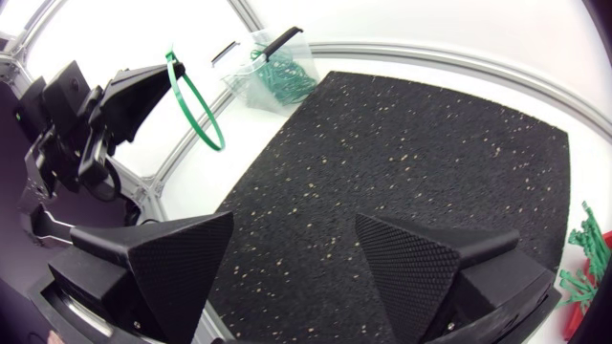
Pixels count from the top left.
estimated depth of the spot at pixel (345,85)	476 millimetres.
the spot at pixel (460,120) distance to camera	289 millimetres.
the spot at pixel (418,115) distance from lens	338 millimetres.
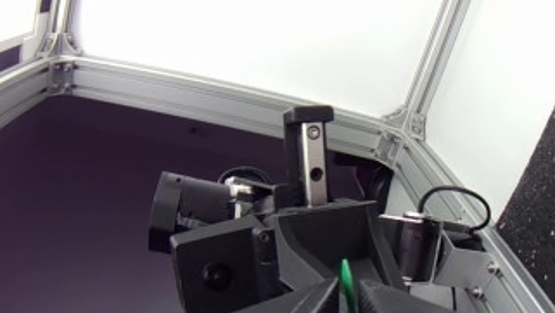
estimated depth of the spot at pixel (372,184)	919 millimetres.
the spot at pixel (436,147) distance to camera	678 millimetres.
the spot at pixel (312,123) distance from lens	184 millimetres.
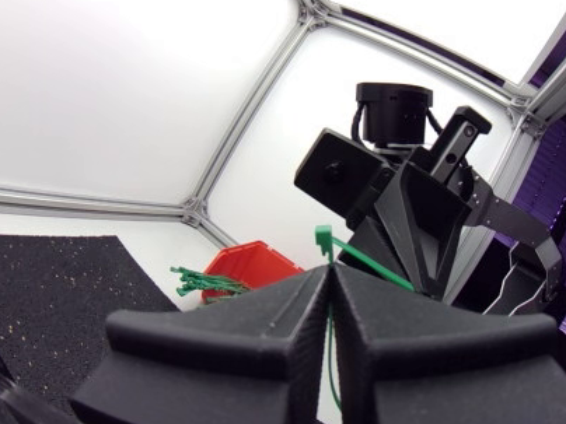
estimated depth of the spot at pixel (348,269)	100 millimetres.
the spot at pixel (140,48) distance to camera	547 millimetres.
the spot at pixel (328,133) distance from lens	197 millimetres.
